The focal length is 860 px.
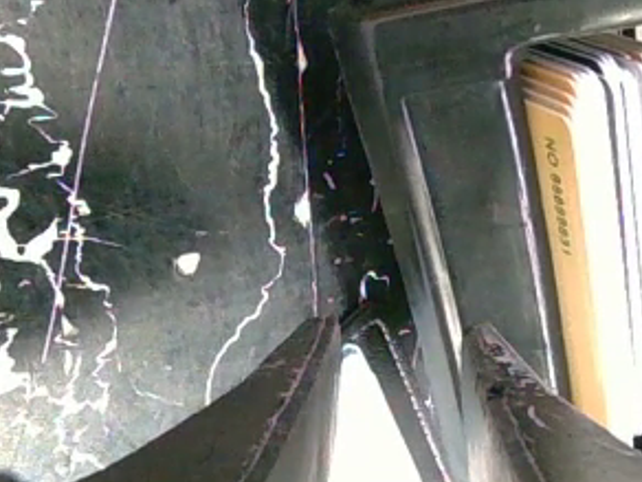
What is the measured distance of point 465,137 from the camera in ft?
0.464

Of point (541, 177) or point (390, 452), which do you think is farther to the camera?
point (390, 452)

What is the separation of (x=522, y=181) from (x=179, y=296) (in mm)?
67

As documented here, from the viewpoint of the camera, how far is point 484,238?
154mm

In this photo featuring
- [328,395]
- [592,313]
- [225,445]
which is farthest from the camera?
[592,313]

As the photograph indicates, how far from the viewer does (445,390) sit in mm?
178

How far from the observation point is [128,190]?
0.153 metres

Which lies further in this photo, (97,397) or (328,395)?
(97,397)

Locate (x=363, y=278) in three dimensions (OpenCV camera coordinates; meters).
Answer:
(0.010, 0.008, 0.193)

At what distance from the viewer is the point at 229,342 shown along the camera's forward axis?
175 mm

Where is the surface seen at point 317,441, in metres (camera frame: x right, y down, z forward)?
(0.000, 0.027, 0.118)

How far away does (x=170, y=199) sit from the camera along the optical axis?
0.158 m

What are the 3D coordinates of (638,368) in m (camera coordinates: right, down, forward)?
(0.064, 0.026, 0.167)

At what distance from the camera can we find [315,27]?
6.53 inches

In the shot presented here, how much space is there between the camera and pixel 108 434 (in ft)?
0.540

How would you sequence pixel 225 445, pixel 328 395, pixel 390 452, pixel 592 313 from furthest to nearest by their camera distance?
pixel 390 452, pixel 592 313, pixel 328 395, pixel 225 445

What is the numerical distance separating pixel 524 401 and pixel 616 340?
0.068 metres

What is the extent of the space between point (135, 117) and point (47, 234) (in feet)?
0.080

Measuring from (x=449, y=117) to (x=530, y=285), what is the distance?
39 mm

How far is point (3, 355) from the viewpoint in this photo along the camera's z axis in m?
0.148

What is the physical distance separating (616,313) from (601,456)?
8.0 cm

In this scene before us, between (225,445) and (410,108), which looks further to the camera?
(410,108)
